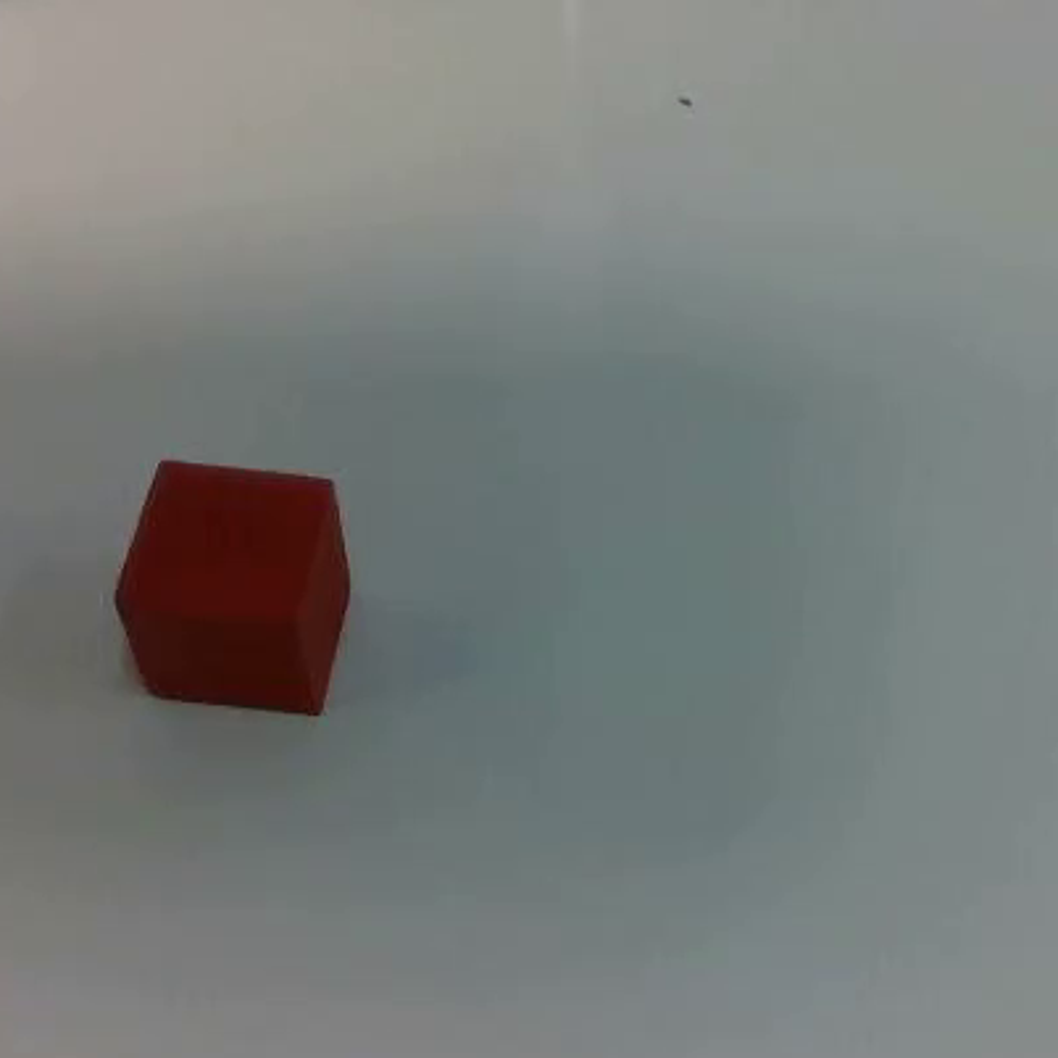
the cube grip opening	2.5 inches
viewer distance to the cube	16.5 inches
